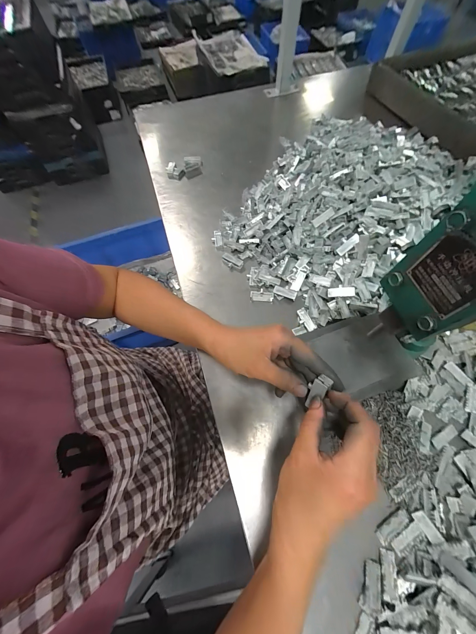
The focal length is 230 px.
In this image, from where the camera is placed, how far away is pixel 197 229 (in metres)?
0.444

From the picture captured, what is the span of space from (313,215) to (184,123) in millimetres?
463

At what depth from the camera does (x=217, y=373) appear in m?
0.330

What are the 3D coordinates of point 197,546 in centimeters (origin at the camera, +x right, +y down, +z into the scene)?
(-14.0, 80.0, 81.2)

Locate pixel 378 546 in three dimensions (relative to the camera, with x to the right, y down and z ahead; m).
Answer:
(0.149, 0.243, 0.246)

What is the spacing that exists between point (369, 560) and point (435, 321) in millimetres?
266

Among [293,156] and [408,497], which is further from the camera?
[293,156]

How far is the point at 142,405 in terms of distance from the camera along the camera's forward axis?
249 mm

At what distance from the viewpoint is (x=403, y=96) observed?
1.771ft

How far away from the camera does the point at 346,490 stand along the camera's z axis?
16.0 centimetres

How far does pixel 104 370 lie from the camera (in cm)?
22.4

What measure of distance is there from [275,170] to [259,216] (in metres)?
0.161

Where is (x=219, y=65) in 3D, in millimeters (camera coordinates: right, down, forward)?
(-115, -1598, 1481)

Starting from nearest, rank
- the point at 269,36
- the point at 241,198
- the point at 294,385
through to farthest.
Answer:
the point at 294,385, the point at 241,198, the point at 269,36

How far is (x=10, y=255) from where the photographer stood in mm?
220

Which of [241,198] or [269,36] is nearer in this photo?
[241,198]

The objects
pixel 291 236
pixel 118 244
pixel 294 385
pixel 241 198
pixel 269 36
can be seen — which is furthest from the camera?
pixel 269 36

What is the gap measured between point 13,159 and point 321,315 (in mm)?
2031

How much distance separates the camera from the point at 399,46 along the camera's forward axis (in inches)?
26.34

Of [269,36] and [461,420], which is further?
[269,36]

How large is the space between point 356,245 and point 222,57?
6.460ft

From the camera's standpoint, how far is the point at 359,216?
1.173 feet

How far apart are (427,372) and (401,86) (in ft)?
2.145
